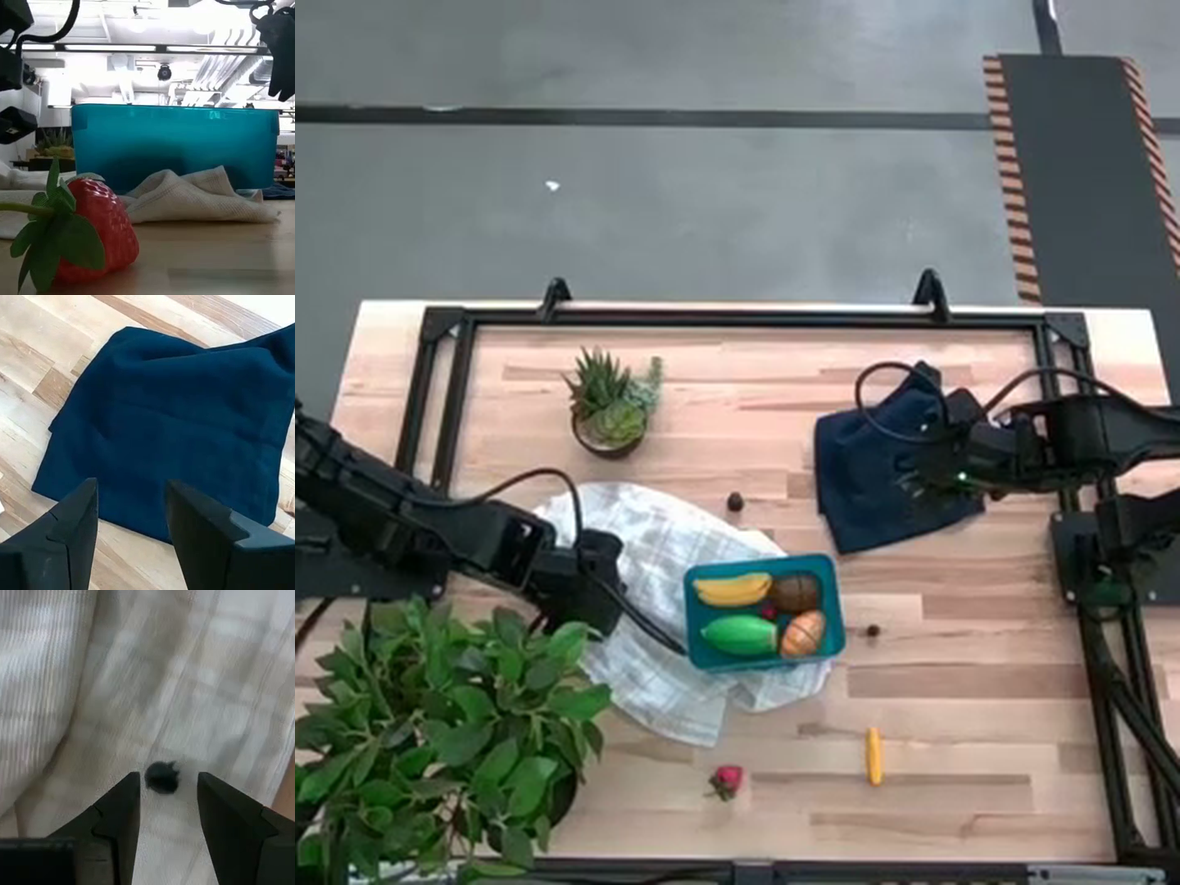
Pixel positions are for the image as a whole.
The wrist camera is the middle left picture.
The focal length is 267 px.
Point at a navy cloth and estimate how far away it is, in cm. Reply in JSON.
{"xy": [186, 426], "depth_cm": 25.8}
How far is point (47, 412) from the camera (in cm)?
29.1
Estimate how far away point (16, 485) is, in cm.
27.9
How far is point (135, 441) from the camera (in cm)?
26.2
